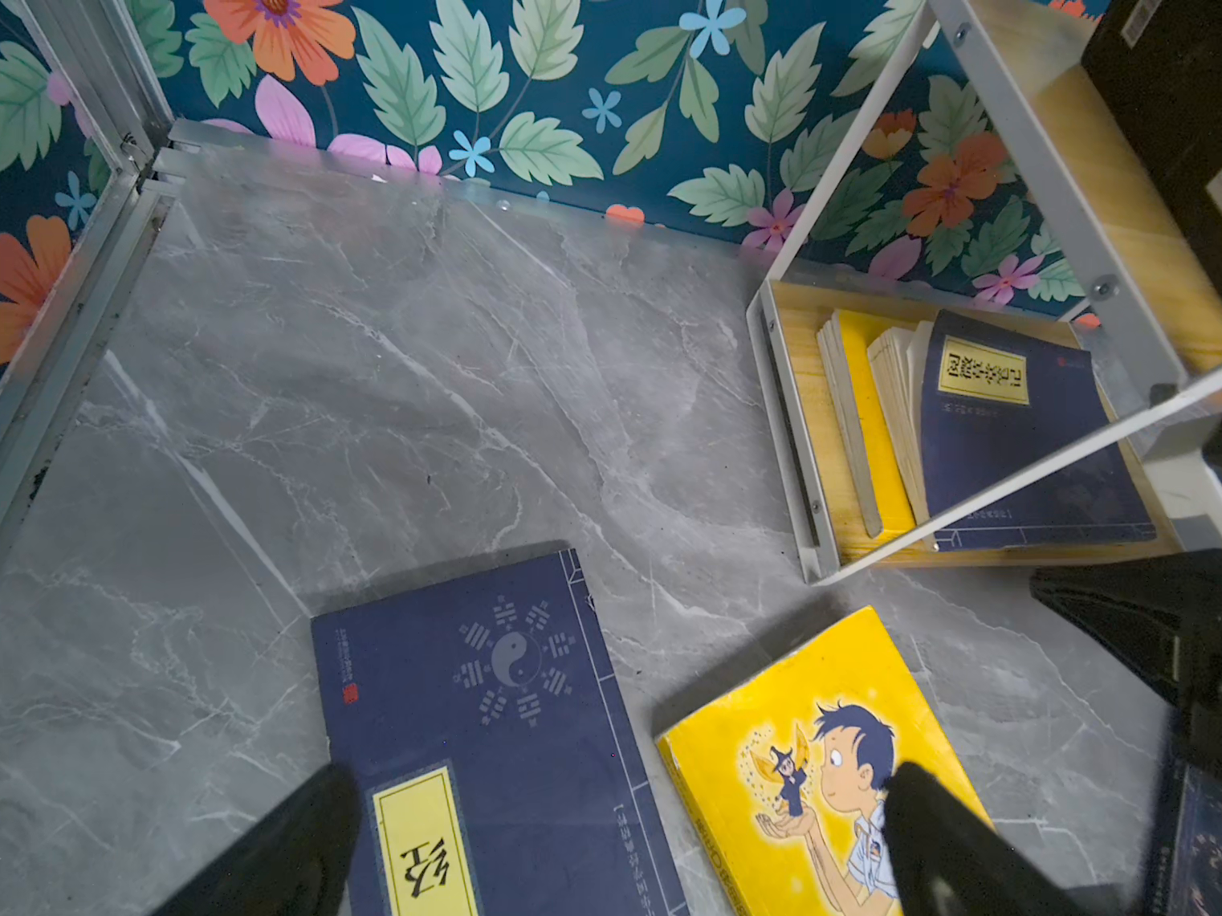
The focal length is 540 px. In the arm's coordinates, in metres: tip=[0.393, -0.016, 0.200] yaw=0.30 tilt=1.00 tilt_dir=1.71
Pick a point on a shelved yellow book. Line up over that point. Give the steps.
Shelved yellow book: pixel (861, 418)
Where the gripper would land: (524, 810)
Offset right in the picture ≈ 0.184 m
Offset up in the picture ≈ 0.193 m
Picture right, in the arm's axes = (cos(yaw), sin(yaw)) = (cos(0.30), sin(0.30)) = (0.955, 0.296)
Picture up, in the arm's axes = (-sin(yaw), cos(yaw)) = (-0.296, 0.955)
Move = offset right × picture right + offset up × picture up = 0.184 × (0.955, 0.296) + 0.193 × (-0.296, 0.955) = (0.119, 0.239) m
Target = tip + move = (0.393, -0.016) + (0.119, 0.239) = (0.512, 0.223) m
Length of the move = √(0.119² + 0.239²) = 0.267 m
Lined up before the move (within 0.02 m)? 0.267 ≥ 0.02, so no
